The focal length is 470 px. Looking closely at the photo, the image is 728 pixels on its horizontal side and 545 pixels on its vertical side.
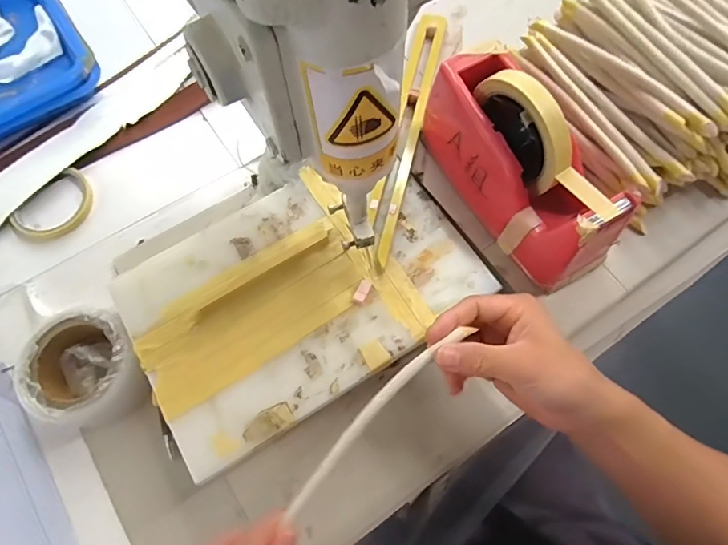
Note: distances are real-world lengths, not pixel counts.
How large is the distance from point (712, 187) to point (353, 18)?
1.367 feet

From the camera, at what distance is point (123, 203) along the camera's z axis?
0.523 m

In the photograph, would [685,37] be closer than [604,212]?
No

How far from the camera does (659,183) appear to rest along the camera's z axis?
0.388m

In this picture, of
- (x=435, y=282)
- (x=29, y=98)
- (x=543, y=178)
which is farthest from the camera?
(x=29, y=98)

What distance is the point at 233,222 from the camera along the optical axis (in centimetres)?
44.4

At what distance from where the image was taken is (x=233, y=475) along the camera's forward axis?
1.346 ft

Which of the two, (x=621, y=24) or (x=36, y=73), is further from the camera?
(x=36, y=73)

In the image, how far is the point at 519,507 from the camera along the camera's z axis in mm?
530

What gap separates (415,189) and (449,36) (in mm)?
201

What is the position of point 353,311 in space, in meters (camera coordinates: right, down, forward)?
(-0.009, 0.034, 0.408)

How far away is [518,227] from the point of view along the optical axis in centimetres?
38.7

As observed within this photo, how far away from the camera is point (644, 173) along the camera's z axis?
1.280 feet

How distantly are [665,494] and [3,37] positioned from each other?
84.1 cm

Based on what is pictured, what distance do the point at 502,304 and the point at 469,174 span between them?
5.10 inches

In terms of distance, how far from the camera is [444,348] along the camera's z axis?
327 millimetres

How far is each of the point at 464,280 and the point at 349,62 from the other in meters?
0.251

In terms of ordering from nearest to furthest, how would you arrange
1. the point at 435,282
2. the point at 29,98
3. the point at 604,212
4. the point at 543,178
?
the point at 604,212, the point at 543,178, the point at 435,282, the point at 29,98

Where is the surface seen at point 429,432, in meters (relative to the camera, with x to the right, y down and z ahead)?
(0.060, 0.147, 0.428)

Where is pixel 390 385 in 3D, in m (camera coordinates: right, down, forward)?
(0.019, 0.081, 0.332)

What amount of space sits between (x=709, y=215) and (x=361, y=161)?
0.354m

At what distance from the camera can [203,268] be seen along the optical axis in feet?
1.395
